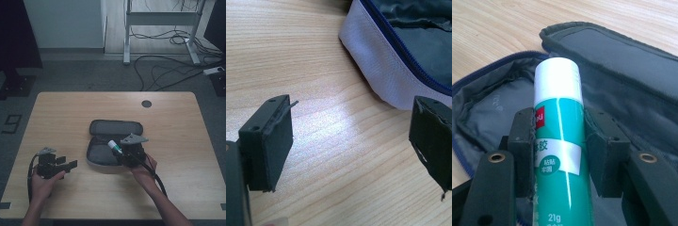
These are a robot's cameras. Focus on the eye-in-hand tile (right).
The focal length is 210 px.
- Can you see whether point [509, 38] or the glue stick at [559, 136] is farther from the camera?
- Point [509, 38]
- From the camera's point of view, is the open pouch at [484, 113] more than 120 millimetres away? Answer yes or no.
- Yes
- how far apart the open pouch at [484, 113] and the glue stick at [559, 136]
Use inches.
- 5.1 inches
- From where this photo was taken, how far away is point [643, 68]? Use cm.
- 19.9 centimetres
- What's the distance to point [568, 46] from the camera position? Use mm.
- 210 millimetres
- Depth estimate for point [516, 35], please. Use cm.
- 28.6 centimetres
